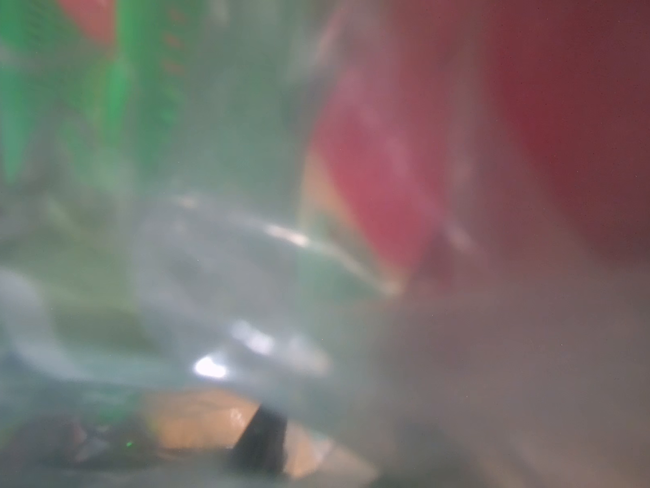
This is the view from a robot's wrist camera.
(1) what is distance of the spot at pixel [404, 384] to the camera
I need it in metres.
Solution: In camera coordinates, the spot at pixel [404, 384] has a depth of 0.088m.
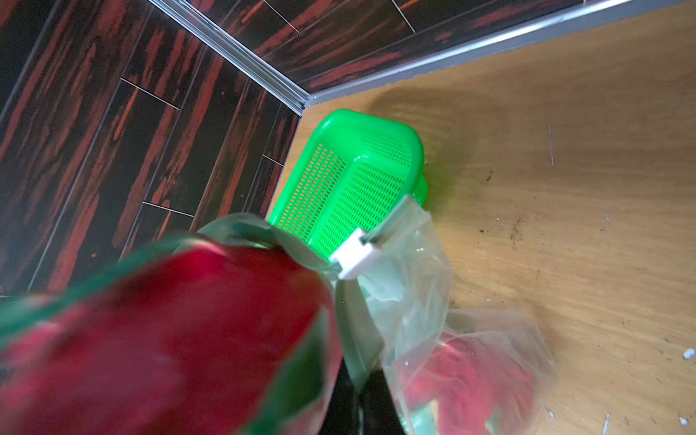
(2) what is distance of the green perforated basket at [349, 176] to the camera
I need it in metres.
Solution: In camera coordinates, the green perforated basket at [349, 176] has a depth of 0.500m.
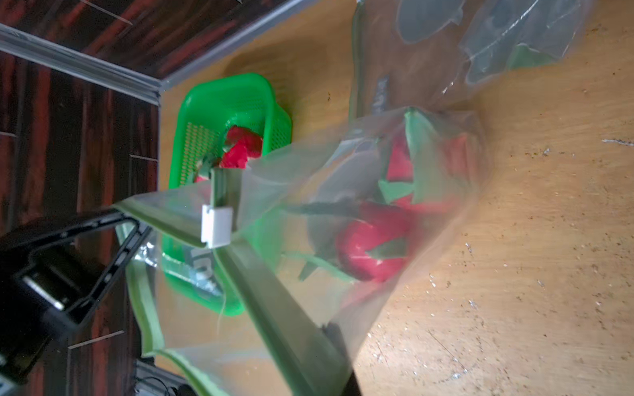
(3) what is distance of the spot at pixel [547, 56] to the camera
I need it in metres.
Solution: In camera coordinates, the spot at pixel [547, 56] has a depth of 0.287m.
